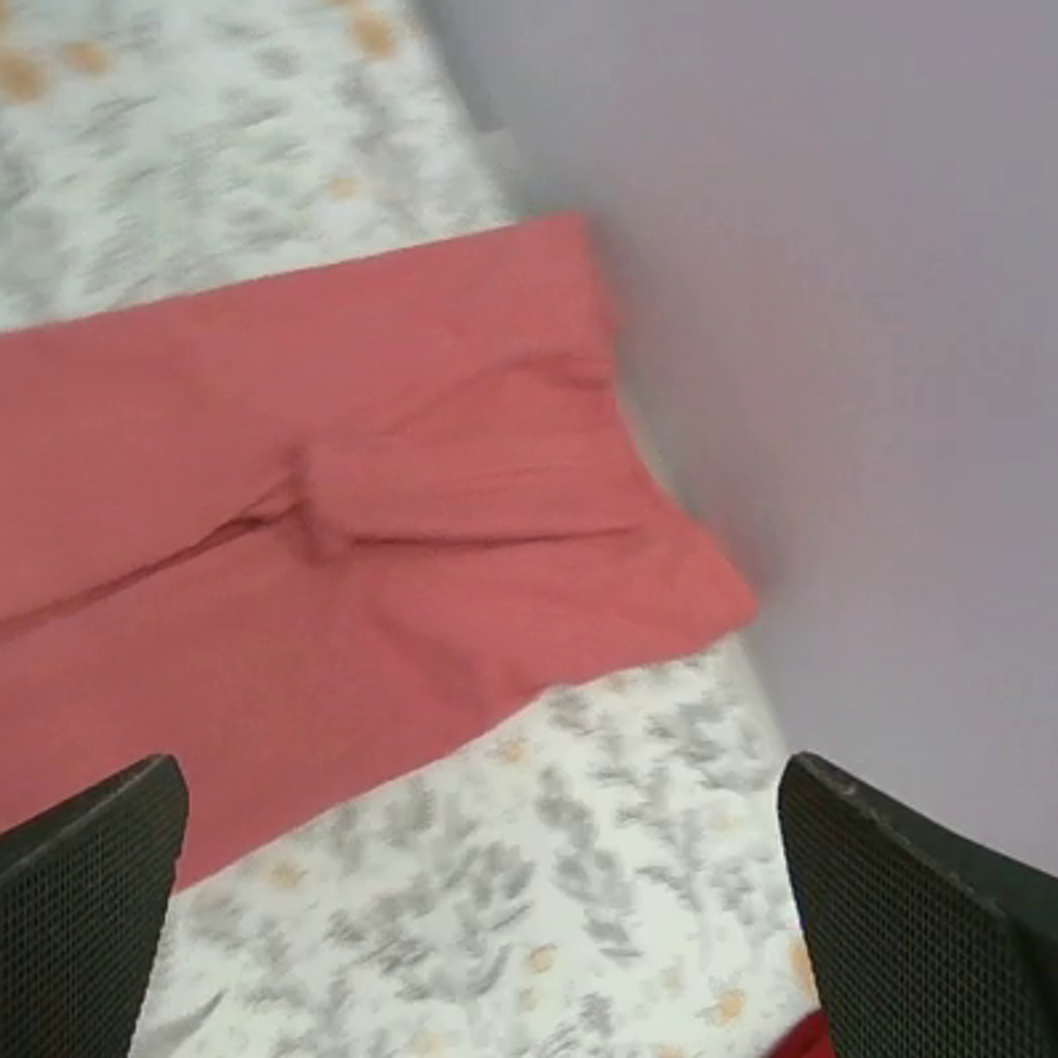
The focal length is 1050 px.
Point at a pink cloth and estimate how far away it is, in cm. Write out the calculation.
Position in the image: (278, 531)
Opposite edges: (97, 318), (212, 869)
Size in the image = sqrt((212 - 97)^2 + (869 - 318)^2) = 563 px
Physical size: about 24.8 cm
Distance from the camera = focal length * physical size / size in the image = 1050 * 24.8 / 563 = 46.3 cm
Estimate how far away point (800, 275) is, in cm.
48.9
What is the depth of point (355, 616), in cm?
49.1
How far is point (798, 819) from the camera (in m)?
0.14
